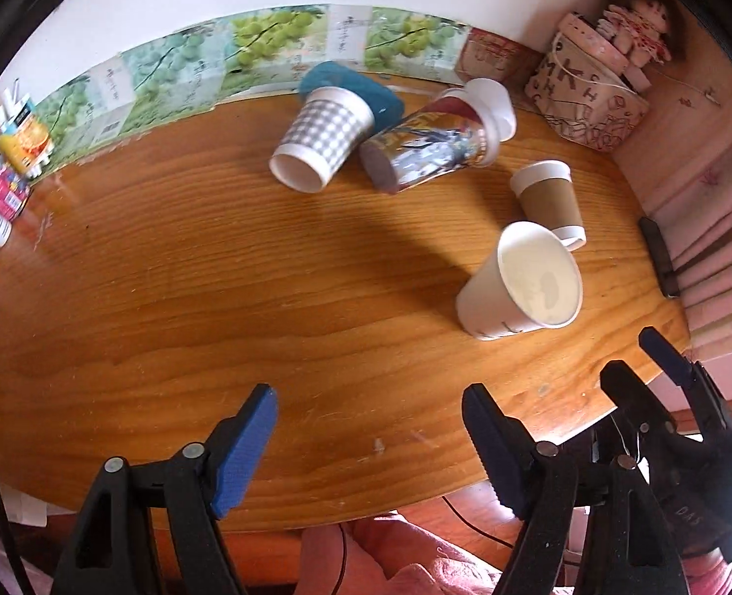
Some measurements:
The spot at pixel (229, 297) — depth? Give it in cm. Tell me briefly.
About 22.0 centimeters.

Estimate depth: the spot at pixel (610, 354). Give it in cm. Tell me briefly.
Depth: 25.6 centimeters.

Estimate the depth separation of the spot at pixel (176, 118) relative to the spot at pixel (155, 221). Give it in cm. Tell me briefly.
About 5.3 centimeters further away.

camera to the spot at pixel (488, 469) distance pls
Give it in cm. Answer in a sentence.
The spot at pixel (488, 469) sits about 8.0 centimeters away.

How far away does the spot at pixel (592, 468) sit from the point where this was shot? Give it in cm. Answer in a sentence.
It's 5.8 centimeters away.

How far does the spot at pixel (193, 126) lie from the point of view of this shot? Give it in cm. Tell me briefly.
Close to 28.2 centimeters.

